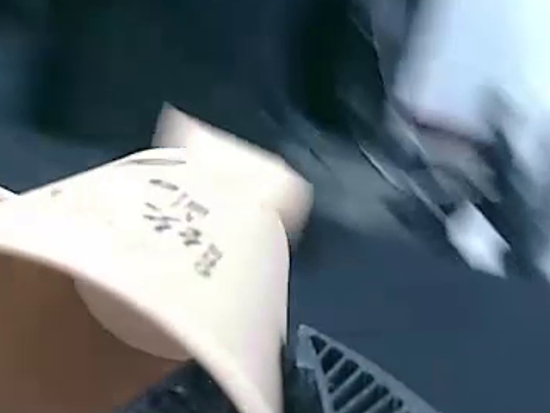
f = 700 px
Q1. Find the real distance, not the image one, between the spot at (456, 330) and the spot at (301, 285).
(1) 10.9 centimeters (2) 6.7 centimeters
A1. (1) 10.9 centimeters

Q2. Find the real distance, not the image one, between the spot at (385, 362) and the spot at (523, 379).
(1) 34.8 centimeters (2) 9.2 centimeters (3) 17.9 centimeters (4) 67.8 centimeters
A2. (2) 9.2 centimeters

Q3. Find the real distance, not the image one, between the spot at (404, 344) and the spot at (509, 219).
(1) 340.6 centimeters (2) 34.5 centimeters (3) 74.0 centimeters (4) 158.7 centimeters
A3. (3) 74.0 centimeters

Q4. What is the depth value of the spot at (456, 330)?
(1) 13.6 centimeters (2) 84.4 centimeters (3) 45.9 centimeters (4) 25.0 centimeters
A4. (3) 45.9 centimeters

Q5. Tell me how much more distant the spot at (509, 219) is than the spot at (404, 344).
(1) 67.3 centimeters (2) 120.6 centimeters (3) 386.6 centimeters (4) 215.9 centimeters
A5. (1) 67.3 centimeters

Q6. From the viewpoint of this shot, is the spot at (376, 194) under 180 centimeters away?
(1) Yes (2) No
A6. (1) Yes

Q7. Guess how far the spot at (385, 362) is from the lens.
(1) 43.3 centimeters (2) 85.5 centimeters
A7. (1) 43.3 centimeters

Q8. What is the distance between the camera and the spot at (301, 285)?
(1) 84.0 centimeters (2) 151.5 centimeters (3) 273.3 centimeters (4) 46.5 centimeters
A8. (4) 46.5 centimeters

